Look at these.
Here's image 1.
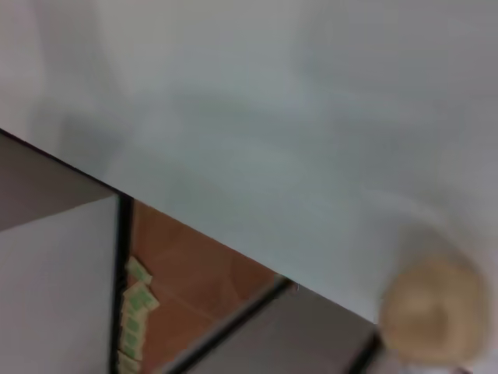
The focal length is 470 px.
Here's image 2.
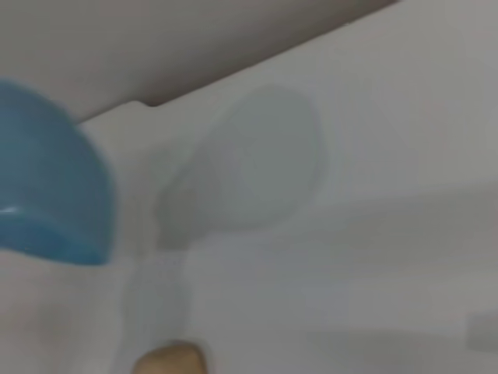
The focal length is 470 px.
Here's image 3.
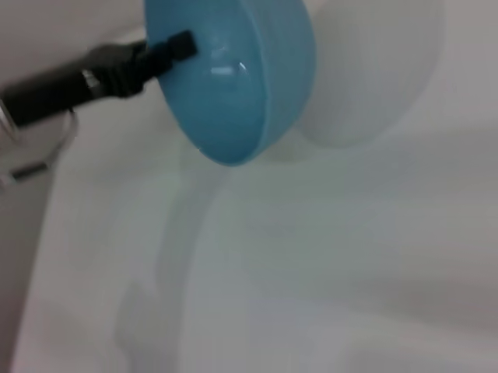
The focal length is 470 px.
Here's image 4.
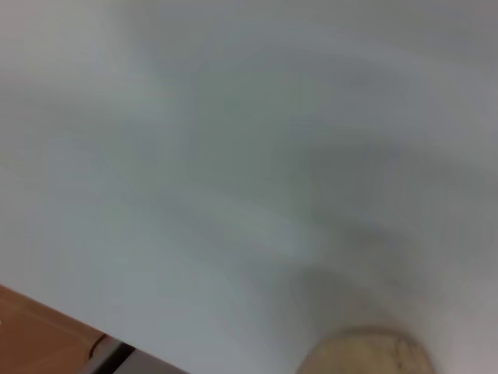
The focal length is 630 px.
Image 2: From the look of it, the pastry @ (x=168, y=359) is 36.9 cm from the camera.
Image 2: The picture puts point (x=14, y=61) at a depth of 50.1 cm.
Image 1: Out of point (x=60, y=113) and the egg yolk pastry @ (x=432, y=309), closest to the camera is the egg yolk pastry @ (x=432, y=309).
